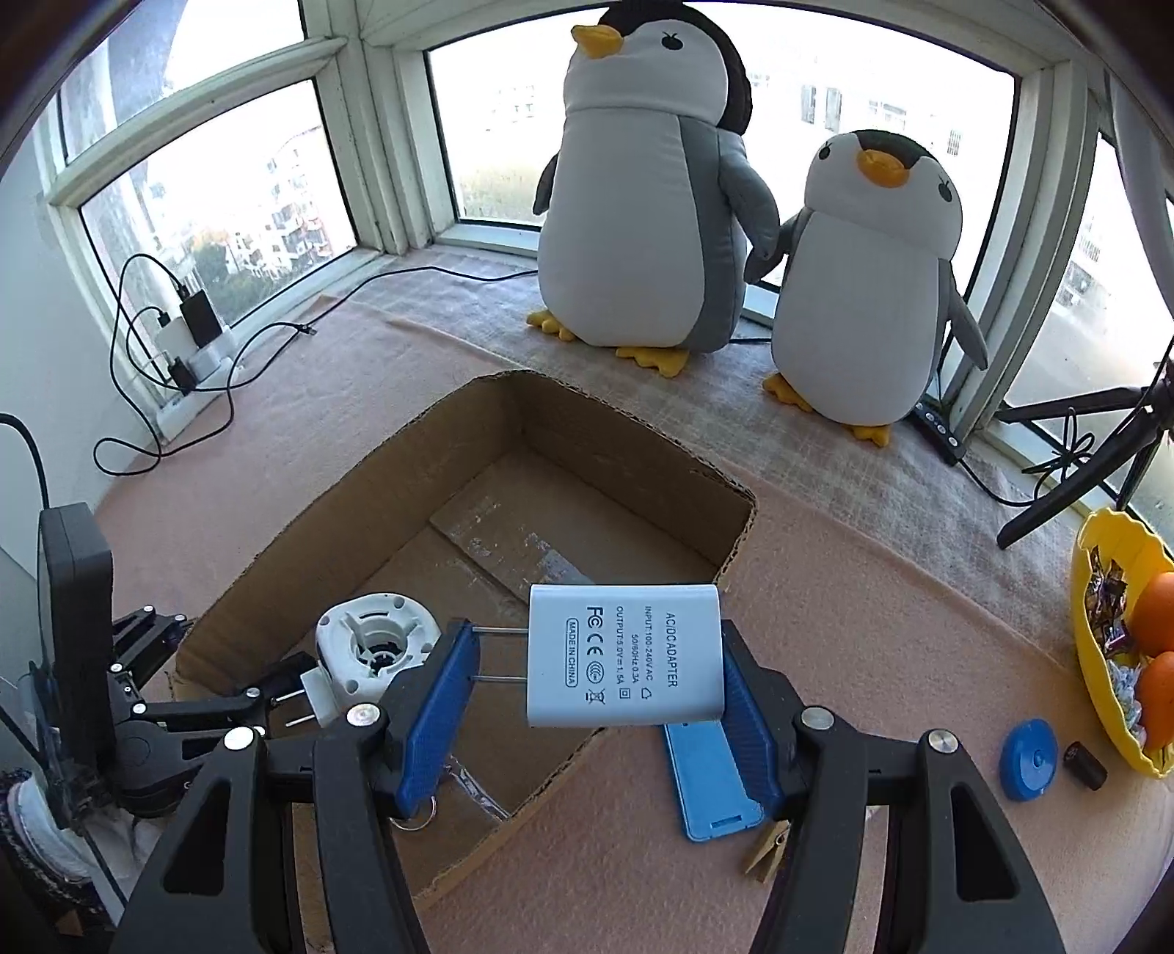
Question: Any idea how wide the white AC adapter at 624,654 is? Use a full sentence.
Answer: The estimated width of the white AC adapter at 624,654 is 4.6 cm.

Question: The blue phone stand at 716,778 is how far from the camera? Use a full sentence.
Answer: The camera is separated from the blue phone stand at 716,778 by 16.9 cm.

Question: Where along the depth axis is the open cardboard box at 639,441, counting from the camera? Use a full sentence.
Answer: The open cardboard box at 639,441 is at a depth of 21.6 cm.

Question: quick check: the clothespin at 767,856 or the white AC adapter at 624,654 closer to cam? Use a full sentence.
Answer: From the camera's viewpoint, the closer of the clothespin at 767,856 and the white AC adapter at 624,654 is the white AC adapter.

Question: In the actual world, the open cardboard box at 639,441 is how far from the white AC adapter at 624,654? Use a full sentence.
Answer: The distance of the open cardboard box at 639,441 from the white AC adapter at 624,654 is about 13.4 cm.

